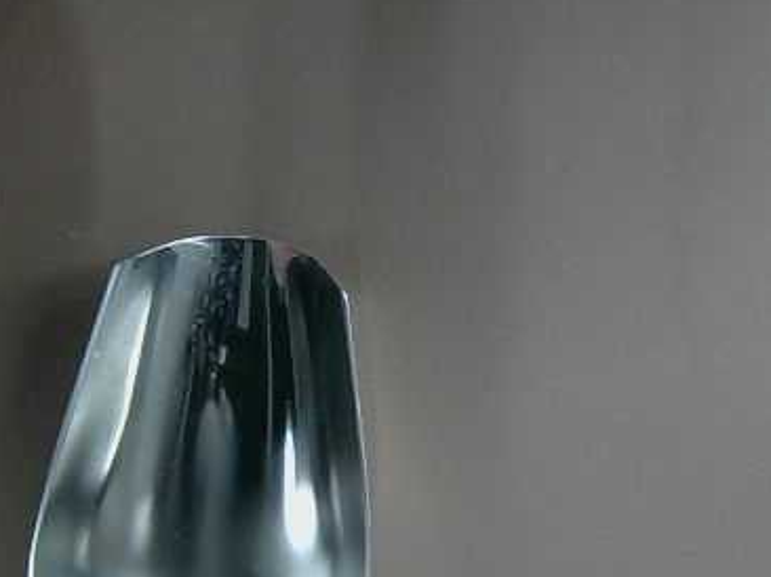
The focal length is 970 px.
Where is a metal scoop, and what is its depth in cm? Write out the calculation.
Pixel: (196, 571)
Edge pixels: (30, 567), (367, 567)
Size in the image = 367 − 30 = 337 px
True size ≈ 9.6 cm
Distance from the camera = focal length × true size ÷ size in the image = 970 × 9.6 ÷ 337 = 27.6 cm
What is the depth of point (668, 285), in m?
0.319
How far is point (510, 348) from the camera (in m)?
0.319
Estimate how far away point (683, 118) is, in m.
0.312
